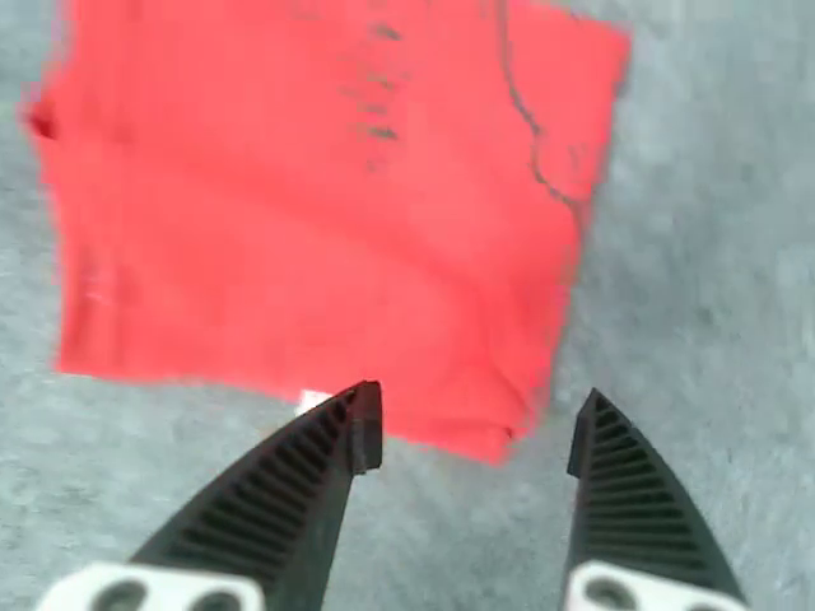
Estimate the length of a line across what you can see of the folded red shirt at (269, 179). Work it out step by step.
True span ≈ 19.0 cm
Edges: (31, 129), (580, 246)
Apparent span = √((580 - 31)² + (246 - 129)²) = 561 px
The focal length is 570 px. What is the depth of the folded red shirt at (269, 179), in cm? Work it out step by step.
Depth = focal length · true span / apparent span = 570 · 19.0 / 561 = 19.3 cm
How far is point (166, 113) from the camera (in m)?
0.187
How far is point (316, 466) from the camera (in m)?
0.107
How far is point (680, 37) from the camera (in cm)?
19.8
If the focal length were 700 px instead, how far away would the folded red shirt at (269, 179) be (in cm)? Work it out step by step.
Depth = focal length · true span / apparent span = 700 · 19.0 / 561 = 23.7 cm
